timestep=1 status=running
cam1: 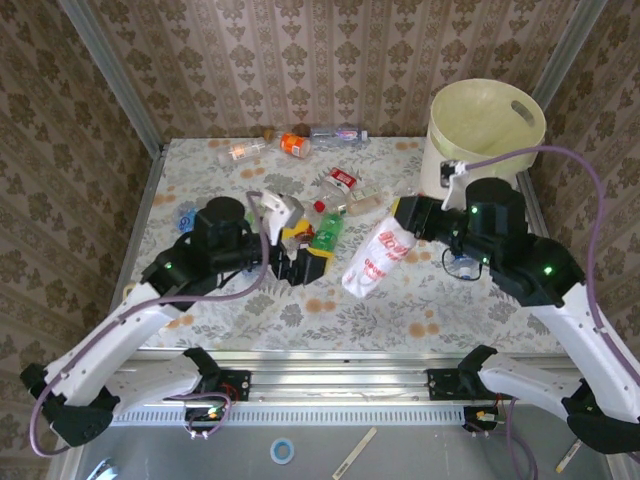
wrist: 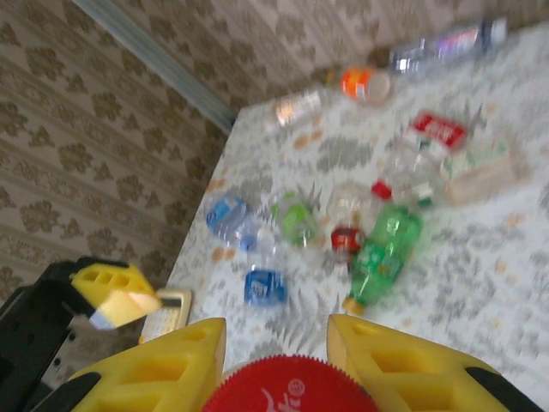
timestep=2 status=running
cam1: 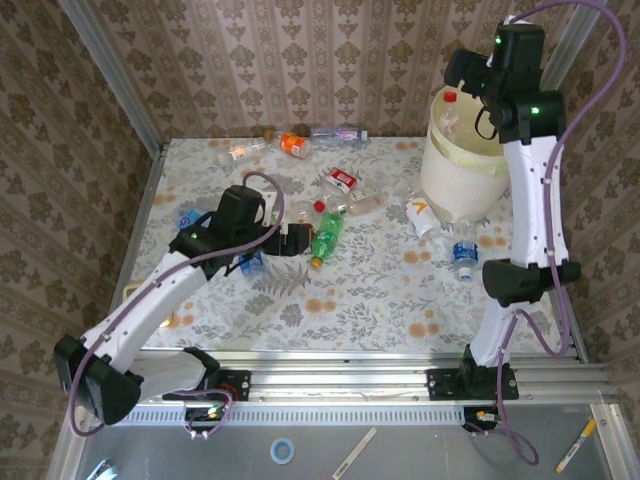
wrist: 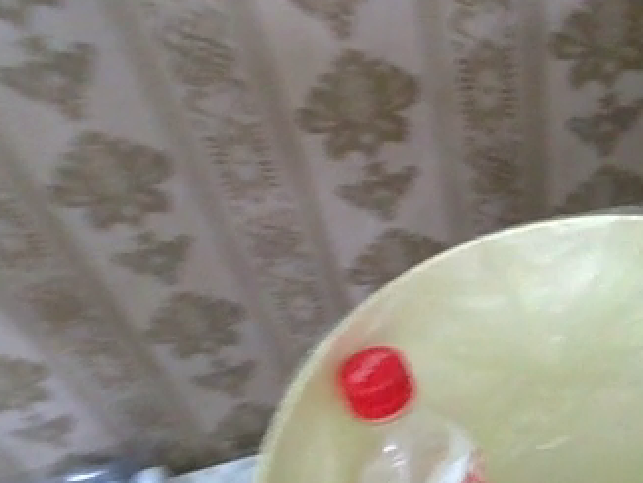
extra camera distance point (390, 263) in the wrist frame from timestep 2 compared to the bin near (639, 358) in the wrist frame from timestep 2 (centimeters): 13.9
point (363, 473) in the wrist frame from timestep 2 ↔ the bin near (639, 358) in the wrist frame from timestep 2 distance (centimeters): 15.0
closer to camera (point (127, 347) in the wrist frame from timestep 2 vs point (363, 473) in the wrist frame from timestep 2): point (363, 473) in the wrist frame from timestep 2
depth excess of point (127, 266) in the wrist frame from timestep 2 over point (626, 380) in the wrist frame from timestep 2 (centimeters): 8.6
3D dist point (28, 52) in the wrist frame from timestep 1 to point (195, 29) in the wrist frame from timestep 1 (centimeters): 33.3
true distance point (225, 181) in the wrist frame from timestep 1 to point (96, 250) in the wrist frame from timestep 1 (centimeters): 33.3
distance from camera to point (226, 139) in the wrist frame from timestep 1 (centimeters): 103.0
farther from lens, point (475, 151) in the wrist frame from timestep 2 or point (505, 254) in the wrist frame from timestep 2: point (475, 151) in the wrist frame from timestep 2
